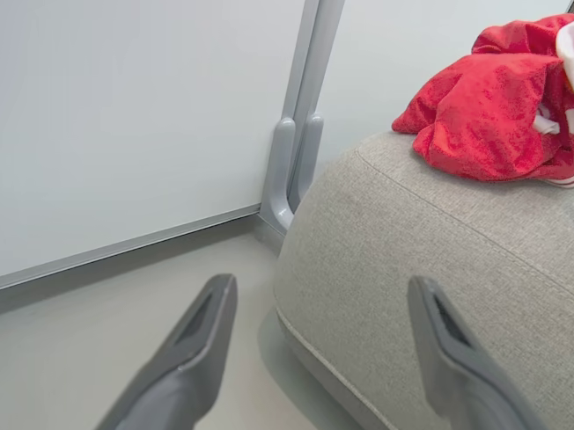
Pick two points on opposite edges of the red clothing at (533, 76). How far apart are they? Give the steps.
True size: about 14.2 cm
Edge pixels: (529, 22), (542, 178)
Size in the image = sqrt((542 - 529)^2 + (178 - 22)^2) = 157 px
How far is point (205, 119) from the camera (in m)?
0.587
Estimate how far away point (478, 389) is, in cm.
7.6
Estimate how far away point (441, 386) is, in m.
0.084
